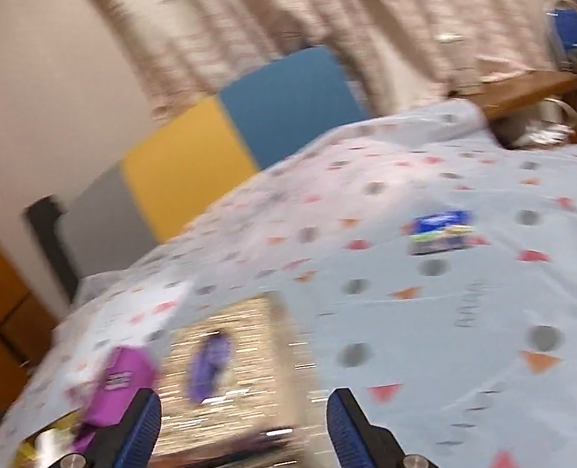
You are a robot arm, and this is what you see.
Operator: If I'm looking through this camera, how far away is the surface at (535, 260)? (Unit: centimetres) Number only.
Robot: 31.2
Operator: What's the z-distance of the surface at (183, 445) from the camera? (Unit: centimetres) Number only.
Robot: 17.7
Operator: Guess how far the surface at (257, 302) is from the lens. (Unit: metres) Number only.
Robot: 0.299
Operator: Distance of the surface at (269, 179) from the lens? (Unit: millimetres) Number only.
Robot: 921
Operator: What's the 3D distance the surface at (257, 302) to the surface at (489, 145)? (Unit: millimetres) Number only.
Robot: 649
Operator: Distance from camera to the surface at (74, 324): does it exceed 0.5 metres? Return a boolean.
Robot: True
